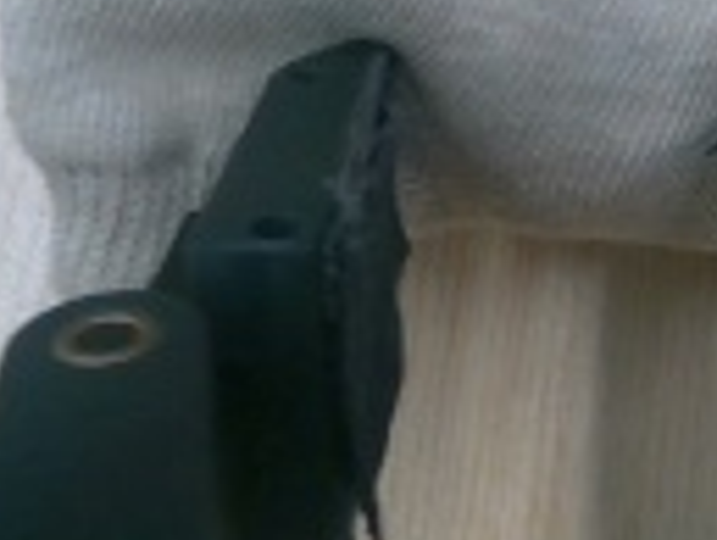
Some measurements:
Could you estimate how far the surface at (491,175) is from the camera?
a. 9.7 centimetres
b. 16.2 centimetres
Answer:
a.
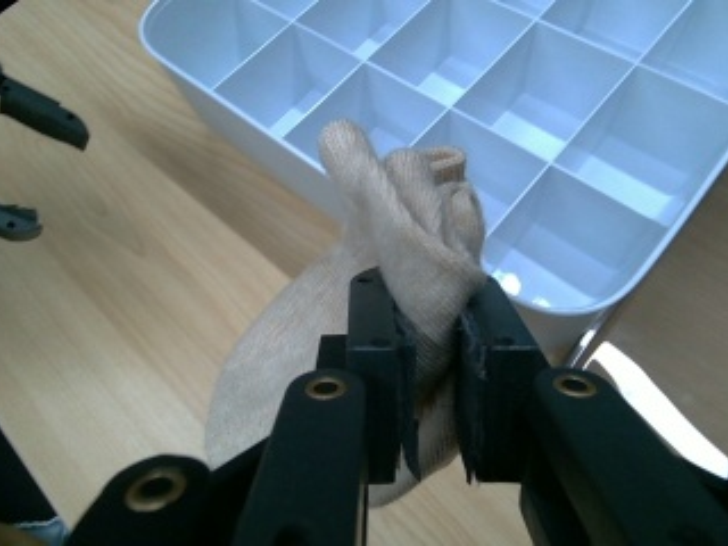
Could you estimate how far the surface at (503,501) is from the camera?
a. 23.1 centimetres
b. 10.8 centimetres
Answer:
a.
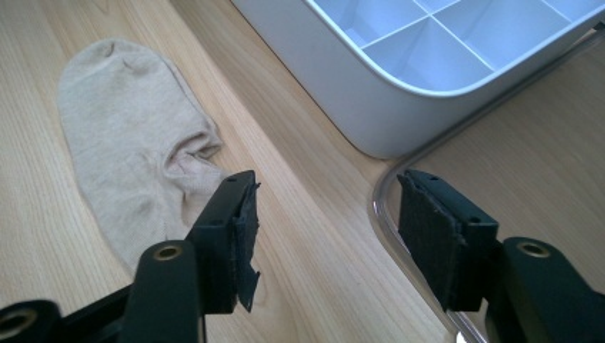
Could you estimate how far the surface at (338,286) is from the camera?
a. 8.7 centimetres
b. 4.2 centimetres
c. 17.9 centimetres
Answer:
c.
